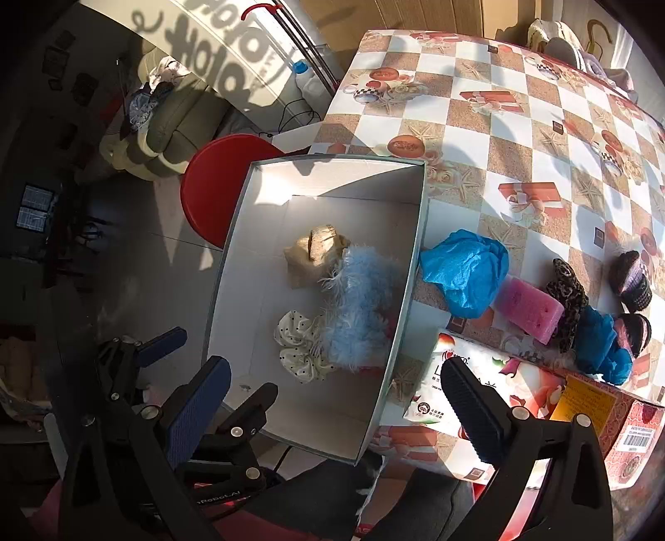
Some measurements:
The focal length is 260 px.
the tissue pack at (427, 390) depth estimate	21.0 cm
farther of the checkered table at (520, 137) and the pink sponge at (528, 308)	the checkered table
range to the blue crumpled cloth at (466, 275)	21.8 cm
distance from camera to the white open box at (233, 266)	28.6 cm
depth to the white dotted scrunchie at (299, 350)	28.9 cm
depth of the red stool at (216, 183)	54.9 cm
